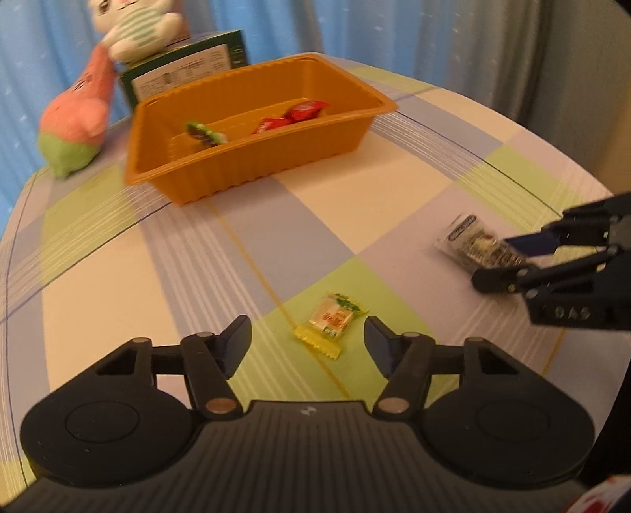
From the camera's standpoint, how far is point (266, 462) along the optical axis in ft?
0.142

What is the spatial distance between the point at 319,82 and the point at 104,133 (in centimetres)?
35.5

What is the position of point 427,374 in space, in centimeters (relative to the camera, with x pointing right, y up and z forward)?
(3.4, -3.6, 7.4)

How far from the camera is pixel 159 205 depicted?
11.43 inches

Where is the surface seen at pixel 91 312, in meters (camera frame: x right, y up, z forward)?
(-0.195, -0.057, 0.208)

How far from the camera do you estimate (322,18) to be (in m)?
0.637

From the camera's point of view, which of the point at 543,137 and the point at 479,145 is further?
the point at 543,137

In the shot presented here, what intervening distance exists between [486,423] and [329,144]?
0.285m

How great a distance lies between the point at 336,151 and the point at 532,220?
8.86 inches

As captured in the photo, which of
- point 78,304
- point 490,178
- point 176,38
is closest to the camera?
point 78,304

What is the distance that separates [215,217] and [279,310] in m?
0.120

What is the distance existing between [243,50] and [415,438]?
50.5 centimetres

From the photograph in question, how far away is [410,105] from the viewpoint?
39.5 cm

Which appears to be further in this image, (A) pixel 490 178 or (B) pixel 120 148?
(B) pixel 120 148

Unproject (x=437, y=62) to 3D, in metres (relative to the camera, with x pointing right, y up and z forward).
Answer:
(0.476, 0.684, 0.839)

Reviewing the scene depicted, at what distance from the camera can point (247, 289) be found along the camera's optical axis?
216mm

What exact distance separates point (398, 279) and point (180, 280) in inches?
6.78

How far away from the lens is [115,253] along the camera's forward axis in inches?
9.85

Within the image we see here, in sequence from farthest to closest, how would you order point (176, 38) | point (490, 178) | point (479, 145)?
point (176, 38), point (479, 145), point (490, 178)

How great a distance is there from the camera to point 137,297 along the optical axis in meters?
0.217

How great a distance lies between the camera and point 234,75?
352mm

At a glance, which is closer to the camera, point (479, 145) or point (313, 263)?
point (313, 263)

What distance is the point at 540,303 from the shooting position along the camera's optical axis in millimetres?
117
